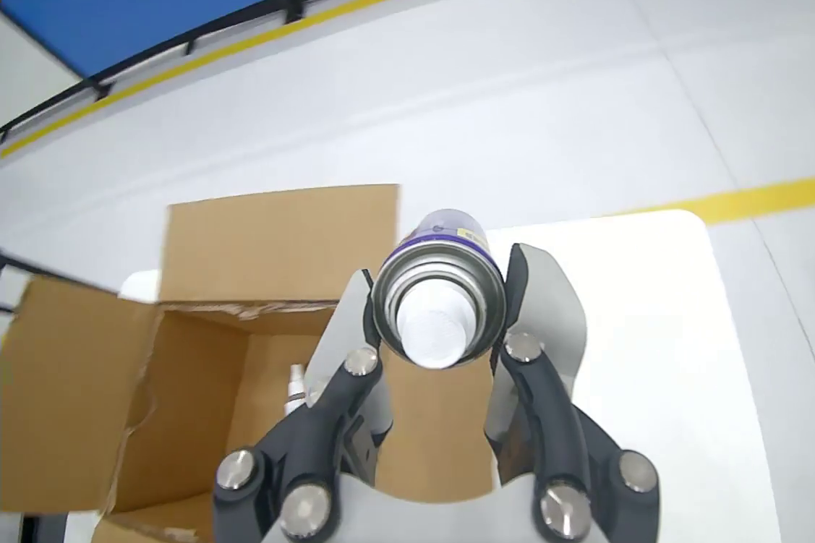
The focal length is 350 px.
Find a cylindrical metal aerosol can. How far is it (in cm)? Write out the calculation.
Position in the image: (438, 290)
Endpoints: (373, 317), (497, 267)
Span in pixels = √((497 − 373)² + (317 − 267)²) = 134 px
Real span ≈ 4.0 cm
Depth = focal length × real span / span in pixels = 350 × 4.0 / 134 = 10.4 cm
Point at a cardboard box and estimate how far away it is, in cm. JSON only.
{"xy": [124, 407], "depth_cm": 36.4}
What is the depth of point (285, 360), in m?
0.500
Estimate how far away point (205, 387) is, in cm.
45.2
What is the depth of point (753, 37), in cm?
121.4
